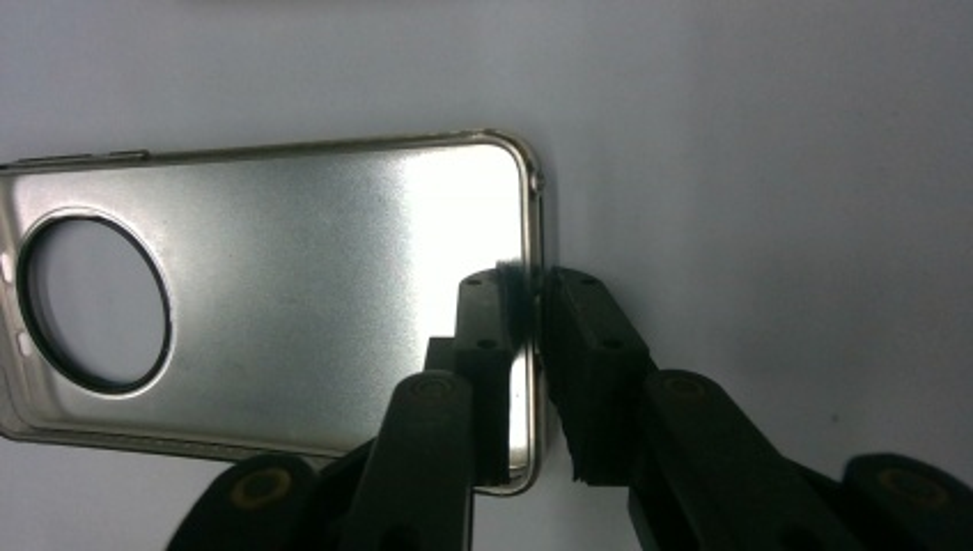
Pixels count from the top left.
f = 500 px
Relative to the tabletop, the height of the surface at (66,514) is 0.0 centimetres.
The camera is 11.0 centimetres above the tabletop.
